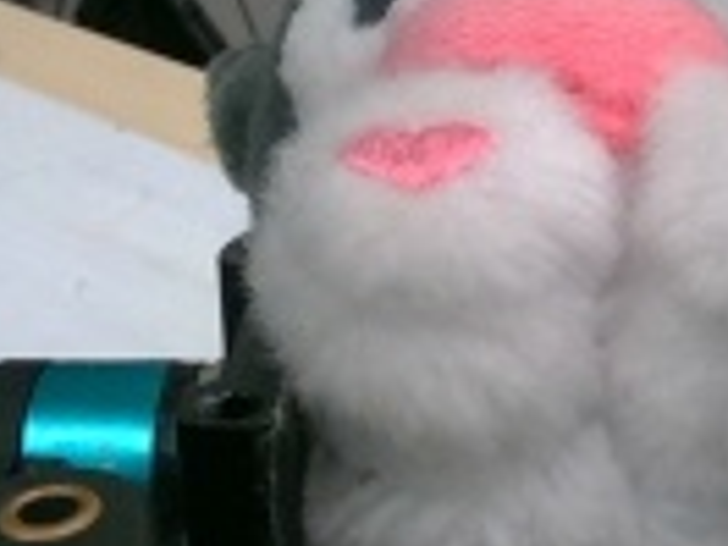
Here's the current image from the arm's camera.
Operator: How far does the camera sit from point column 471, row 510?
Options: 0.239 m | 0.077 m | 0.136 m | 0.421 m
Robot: 0.077 m
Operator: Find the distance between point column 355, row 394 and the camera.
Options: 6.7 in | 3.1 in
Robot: 3.1 in
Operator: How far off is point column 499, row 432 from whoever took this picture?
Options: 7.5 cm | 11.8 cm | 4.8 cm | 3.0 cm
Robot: 7.5 cm
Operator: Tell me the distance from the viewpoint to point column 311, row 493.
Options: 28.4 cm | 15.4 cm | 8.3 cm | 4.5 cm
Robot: 8.3 cm
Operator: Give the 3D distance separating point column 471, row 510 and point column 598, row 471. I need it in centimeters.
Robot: 0.9 cm
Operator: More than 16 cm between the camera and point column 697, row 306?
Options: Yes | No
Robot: No
